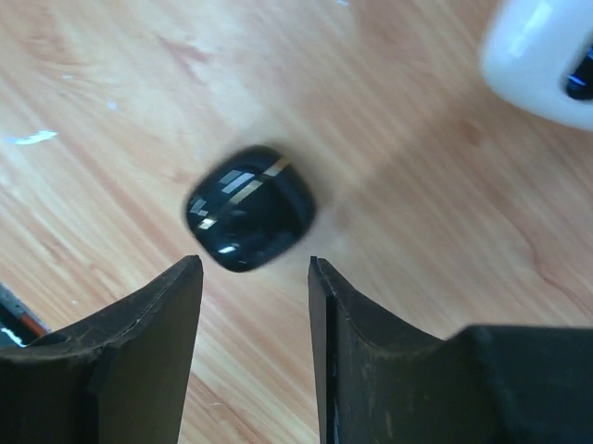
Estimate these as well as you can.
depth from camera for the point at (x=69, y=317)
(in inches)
Around 9.5 in.
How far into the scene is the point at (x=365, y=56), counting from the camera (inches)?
5.5 in.
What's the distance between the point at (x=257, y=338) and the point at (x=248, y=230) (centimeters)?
About 8.0 cm, straight-line.
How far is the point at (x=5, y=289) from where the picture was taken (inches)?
Around 9.8 in.
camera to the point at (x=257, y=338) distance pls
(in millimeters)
About 206 mm.
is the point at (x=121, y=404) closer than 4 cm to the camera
No.
